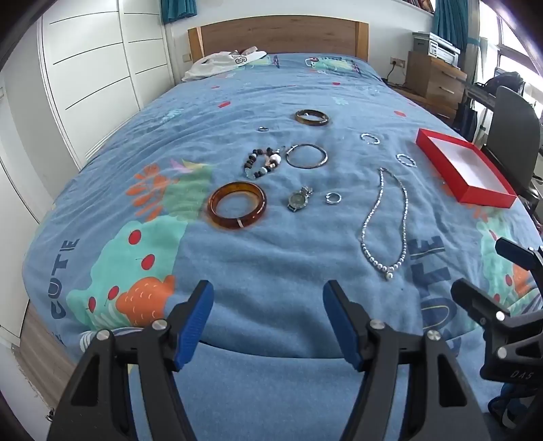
- I need to know which is nearer the camera, the surface at [174, 226] or the surface at [315, 170].
- The surface at [174, 226]
- How far off is the surface at [207, 150] from whoever took this picture, in cm?
- 35.0 cm
- Distance of the surface at [98, 243] relative to the surface at [290, 392], in cm?
- 32.1 cm
- Quick one: the surface at [98, 243] nearer the lens than the surface at [290, 392]? Write 1 for yes and 0 for no.
- 0
- As seen in the photo, which lies farther from the camera: the surface at [129, 113] or the surface at [168, 260]?
- The surface at [129, 113]
